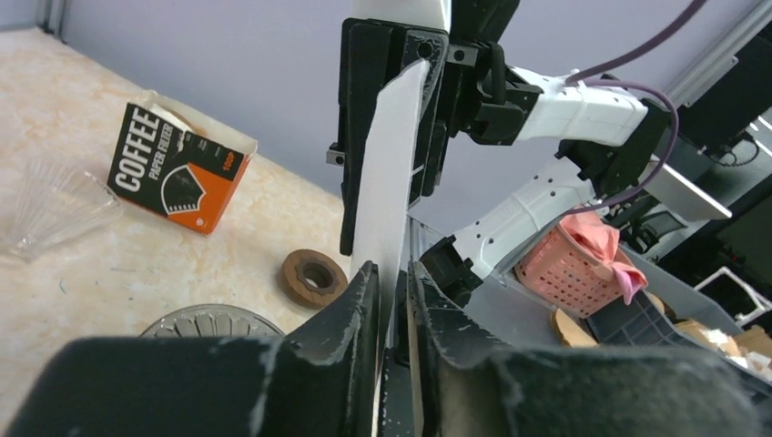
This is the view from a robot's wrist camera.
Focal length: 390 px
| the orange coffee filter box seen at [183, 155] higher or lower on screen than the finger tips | Higher |
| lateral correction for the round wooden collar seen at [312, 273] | Left |
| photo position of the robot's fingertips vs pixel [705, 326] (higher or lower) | Higher |
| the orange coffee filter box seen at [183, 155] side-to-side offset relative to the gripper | Left 24.9 cm |
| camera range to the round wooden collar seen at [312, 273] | 57.0 cm |
